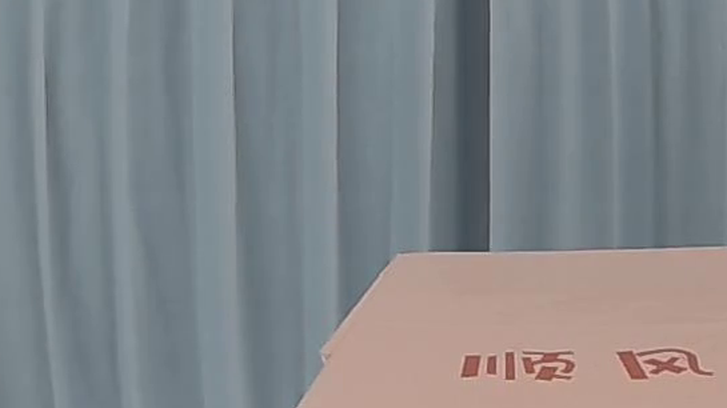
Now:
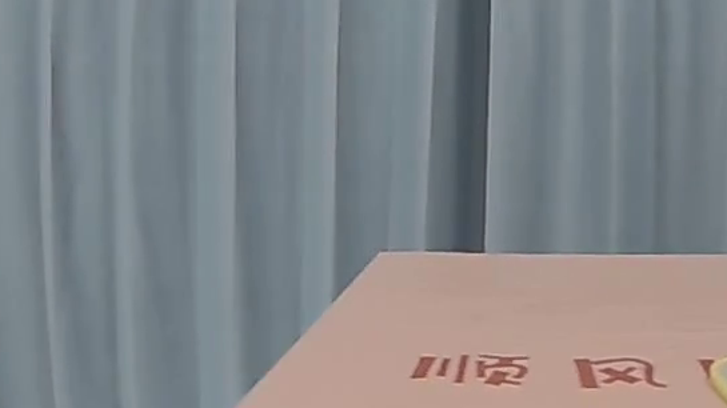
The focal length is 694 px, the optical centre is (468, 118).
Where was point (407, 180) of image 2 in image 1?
[409, 181]
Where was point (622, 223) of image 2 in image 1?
[624, 219]
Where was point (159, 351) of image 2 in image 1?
[161, 360]
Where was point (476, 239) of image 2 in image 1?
[482, 238]
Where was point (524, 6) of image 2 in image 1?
[523, 5]
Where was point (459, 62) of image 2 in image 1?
[458, 62]
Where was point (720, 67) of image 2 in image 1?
[717, 62]
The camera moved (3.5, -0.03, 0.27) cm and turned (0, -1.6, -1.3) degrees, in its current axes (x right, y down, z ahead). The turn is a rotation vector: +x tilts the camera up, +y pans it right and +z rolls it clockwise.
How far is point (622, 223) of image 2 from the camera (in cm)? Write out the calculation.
Same point in image 1: (624, 219)
Lens distortion: small
Corrected for the turn = (624, 219) rotated by (0, 1.6, 1.3) degrees = (642, 223)
Parallax in x = 642 - 622 = 20 px
Pixels from centre = 642 - 468 = 174 px
Depth = (focal length × move right - pixels from centre × move ahead) / parallax = (694 × 3.5 - 174 × 0.27) / 20 = (2429 - 46.98) / 20 = 2382.02 / 20 = 119.1 cm
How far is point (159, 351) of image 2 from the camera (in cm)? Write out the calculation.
Same point in image 1: (161, 360)
Lens distortion: too large to triangulate
Estimated depth ≈ 127.4 cm
